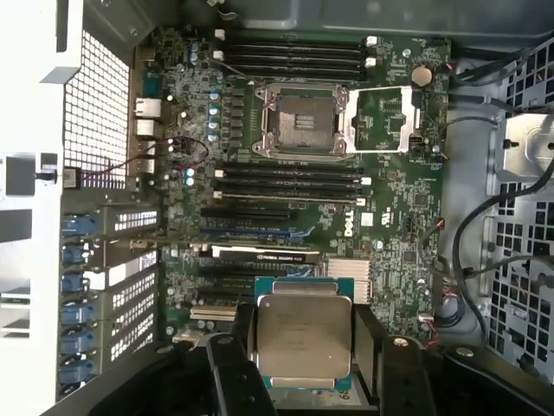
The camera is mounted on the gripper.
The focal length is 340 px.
depth of the cpu near (304,336) (m) = 0.15
depth of the spot at (20,253) (m) = 0.37
depth of the spot at (499,246) (m) = 0.35
depth of the spot at (400,250) (m) = 0.35
depth of the spot at (430,229) (m) = 0.34
